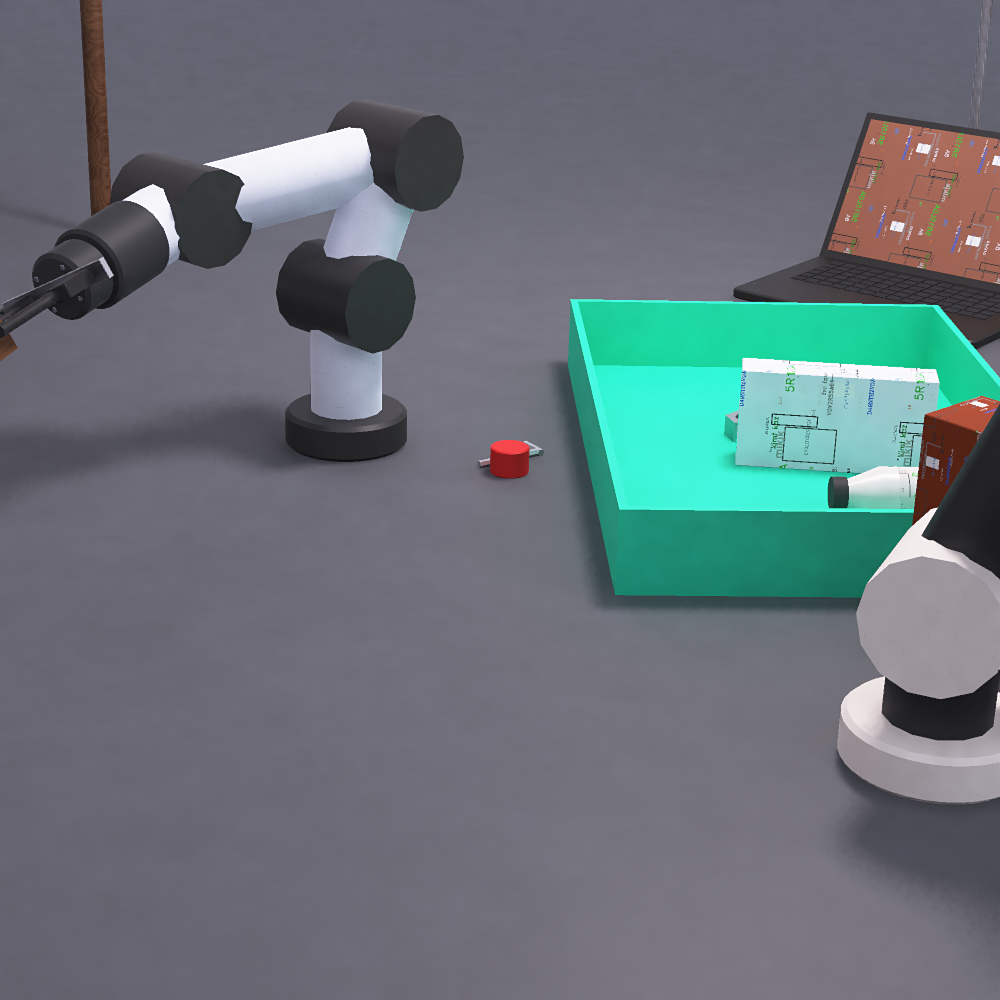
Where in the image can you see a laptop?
[909,228]

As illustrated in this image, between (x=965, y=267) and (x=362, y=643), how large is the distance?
124.3 cm

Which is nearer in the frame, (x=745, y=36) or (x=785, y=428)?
(x=785, y=428)

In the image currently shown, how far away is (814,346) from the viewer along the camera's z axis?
2.142 m

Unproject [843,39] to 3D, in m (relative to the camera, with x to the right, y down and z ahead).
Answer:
(0.766, -1.027, 4.387)

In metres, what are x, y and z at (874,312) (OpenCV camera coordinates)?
(0.406, -0.203, 2.130)

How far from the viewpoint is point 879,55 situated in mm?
4190

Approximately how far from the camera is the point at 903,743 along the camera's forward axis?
1301 millimetres

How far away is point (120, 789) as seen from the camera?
1.289 meters

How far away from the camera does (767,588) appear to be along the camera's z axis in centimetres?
159.5

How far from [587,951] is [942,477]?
50.2 centimetres

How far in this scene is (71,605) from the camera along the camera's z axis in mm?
1548

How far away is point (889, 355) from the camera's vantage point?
2148 millimetres

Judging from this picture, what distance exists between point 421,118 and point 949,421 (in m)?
0.611

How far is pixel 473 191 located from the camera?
2913mm

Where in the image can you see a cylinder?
[509,459]

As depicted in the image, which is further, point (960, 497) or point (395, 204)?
point (395, 204)

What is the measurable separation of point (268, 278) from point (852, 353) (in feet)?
2.442

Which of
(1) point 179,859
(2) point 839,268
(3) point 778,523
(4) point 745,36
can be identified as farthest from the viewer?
(4) point 745,36
